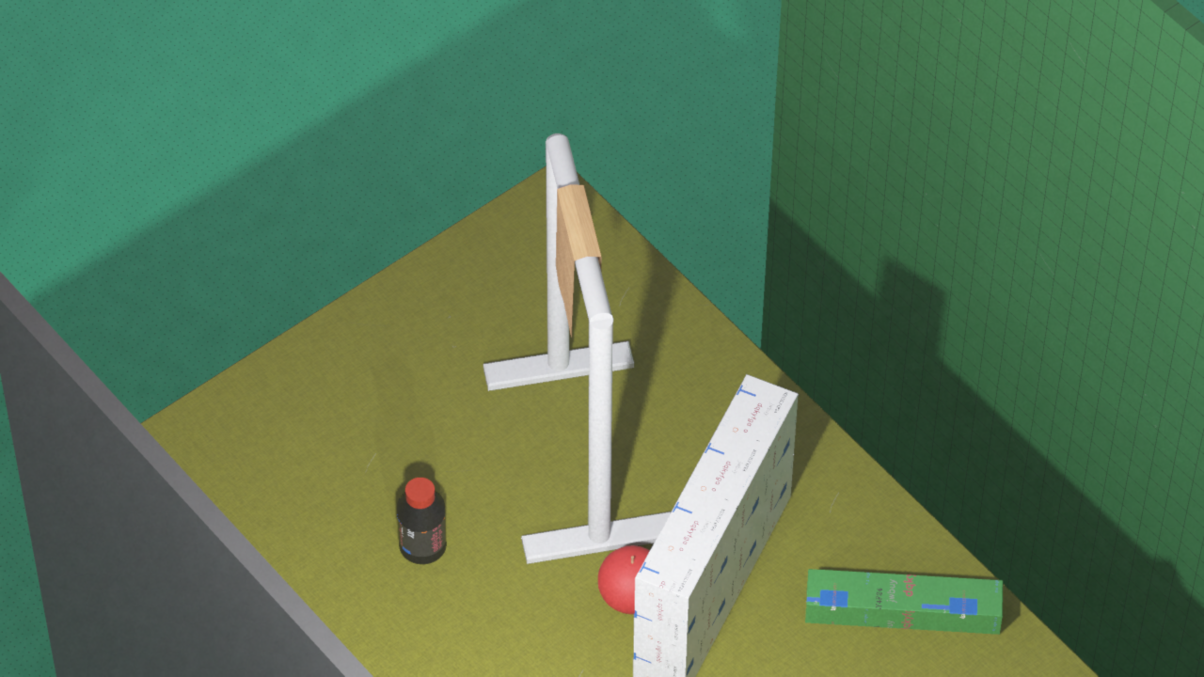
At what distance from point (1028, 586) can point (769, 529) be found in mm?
810

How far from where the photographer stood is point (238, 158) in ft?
18.78

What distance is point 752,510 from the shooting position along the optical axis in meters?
4.40

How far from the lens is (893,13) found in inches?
187.25

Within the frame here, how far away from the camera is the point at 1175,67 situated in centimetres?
434.3

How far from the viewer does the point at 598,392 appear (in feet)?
14.07

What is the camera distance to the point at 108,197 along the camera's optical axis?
5684 mm

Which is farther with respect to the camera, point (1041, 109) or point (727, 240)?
point (727, 240)

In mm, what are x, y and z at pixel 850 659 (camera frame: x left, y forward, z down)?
(-257, 4442, 332)

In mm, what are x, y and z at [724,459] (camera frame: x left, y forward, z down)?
(-124, 4358, 122)

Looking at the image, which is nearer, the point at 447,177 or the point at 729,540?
the point at 729,540

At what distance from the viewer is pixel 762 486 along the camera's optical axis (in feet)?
14.45

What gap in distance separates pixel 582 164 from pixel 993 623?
1.45m

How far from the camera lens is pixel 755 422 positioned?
14.385 ft

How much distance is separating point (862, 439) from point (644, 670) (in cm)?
106.0

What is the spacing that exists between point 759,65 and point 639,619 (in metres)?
1.64

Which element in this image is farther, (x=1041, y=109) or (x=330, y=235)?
(x=330, y=235)
